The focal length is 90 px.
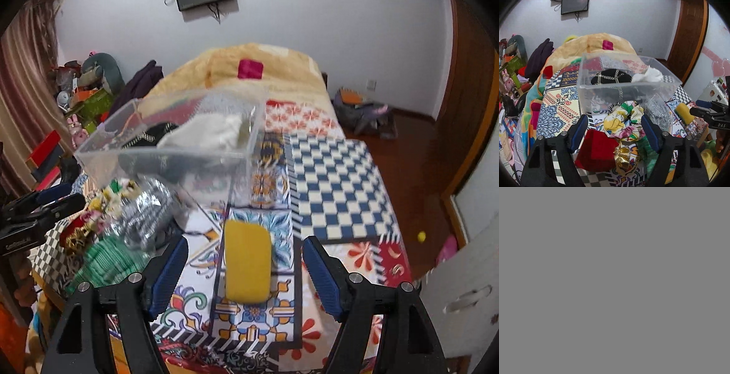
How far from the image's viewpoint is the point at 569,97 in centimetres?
20.4

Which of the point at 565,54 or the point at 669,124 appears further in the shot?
the point at 565,54

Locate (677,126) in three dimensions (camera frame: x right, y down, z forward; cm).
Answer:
(16.3, 8.6, 17.5)

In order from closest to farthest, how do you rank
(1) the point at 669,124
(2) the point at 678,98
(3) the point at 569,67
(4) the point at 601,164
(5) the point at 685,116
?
1. (4) the point at 601,164
2. (1) the point at 669,124
3. (5) the point at 685,116
4. (2) the point at 678,98
5. (3) the point at 569,67

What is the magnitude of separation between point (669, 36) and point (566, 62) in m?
2.213

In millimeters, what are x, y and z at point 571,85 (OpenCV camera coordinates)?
(-125, -23, 237)

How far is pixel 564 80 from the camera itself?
0.826ft

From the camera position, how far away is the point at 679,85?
0.642 feet

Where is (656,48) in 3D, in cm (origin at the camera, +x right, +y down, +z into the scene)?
(93.8, -101.8, 166.6)

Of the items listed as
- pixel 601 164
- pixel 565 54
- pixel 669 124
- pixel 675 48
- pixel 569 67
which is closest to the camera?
pixel 601 164

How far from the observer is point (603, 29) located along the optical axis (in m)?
1.138

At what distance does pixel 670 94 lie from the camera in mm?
219

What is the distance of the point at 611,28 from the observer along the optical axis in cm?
115.5

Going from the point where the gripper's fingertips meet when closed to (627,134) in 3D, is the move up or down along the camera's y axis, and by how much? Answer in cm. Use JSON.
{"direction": "down", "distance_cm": 2.8}

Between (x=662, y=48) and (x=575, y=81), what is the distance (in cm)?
219.3

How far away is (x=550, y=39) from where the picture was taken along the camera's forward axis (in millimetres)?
926

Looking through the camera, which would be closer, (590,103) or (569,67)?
(590,103)

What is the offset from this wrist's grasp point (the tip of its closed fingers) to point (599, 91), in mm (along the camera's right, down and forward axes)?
(-24, -37, 10)

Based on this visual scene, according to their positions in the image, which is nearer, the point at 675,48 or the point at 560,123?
the point at 560,123

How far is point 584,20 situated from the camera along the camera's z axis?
0.935 meters

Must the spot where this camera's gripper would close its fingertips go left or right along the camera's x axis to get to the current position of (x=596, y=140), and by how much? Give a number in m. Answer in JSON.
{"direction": "left", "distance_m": 0.028}

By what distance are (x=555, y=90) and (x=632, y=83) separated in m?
0.211

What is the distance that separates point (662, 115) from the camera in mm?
150

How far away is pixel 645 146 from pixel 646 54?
6.509ft

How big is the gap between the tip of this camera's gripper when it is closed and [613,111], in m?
0.035

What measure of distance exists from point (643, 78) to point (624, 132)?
0.452 feet

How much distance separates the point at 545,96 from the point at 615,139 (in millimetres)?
213
